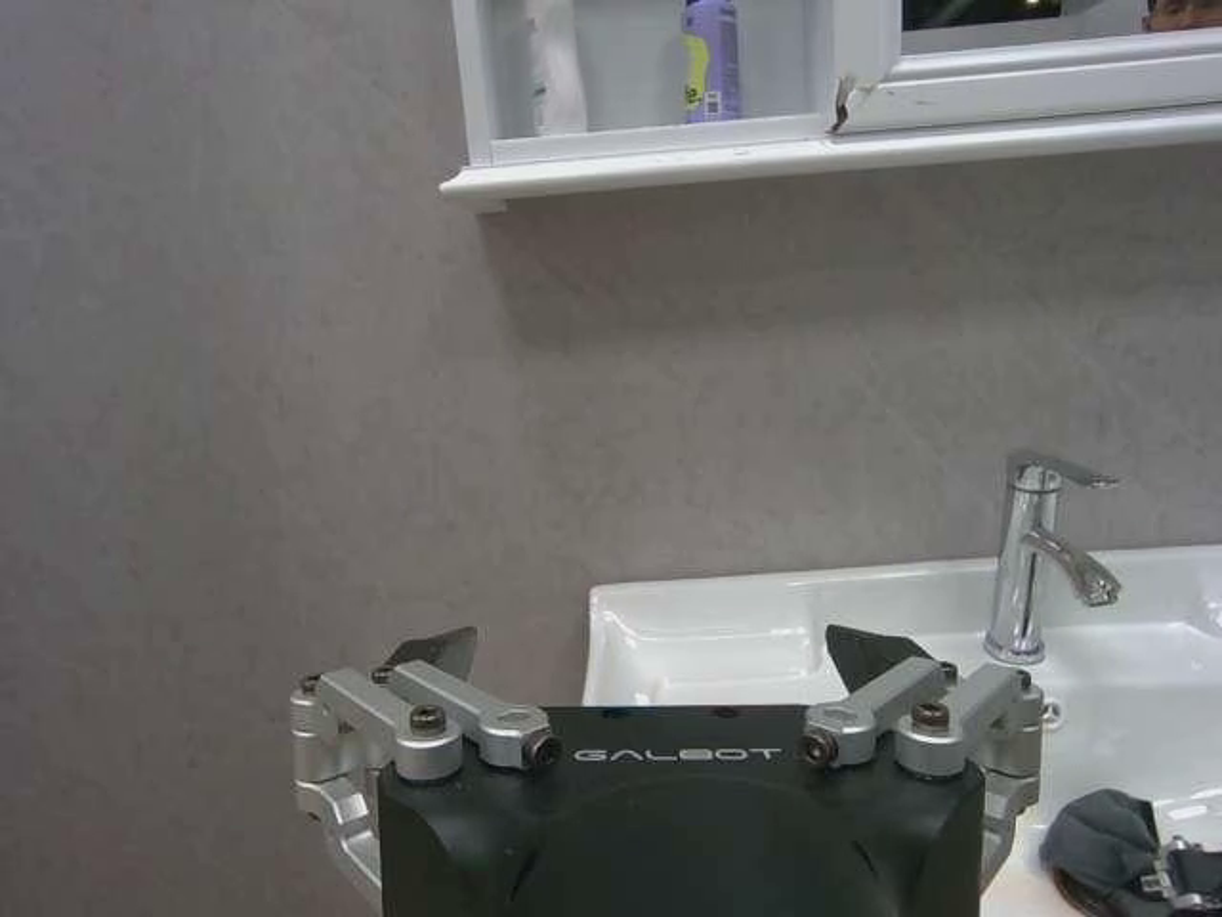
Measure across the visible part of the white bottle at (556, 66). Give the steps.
Real size ≈ 3.6 cm
Edges: (533, 68), (579, 65)
Size in pixels = √((579 − 533)² + (68 − 65)²) = 46 px
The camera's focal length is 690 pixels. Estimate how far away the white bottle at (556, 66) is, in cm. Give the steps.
Depth = focal length × real size / size in pixels = 690 × 3.6 / 46 = 54.0 cm
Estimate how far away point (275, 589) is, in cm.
70.5
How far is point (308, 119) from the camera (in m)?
0.59
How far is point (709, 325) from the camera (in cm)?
63.0
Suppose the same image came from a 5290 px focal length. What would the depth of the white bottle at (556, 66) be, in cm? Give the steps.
Depth = focal length × real size / size in pixels = 5290 × 3.6 / 46 = 414.0 cm
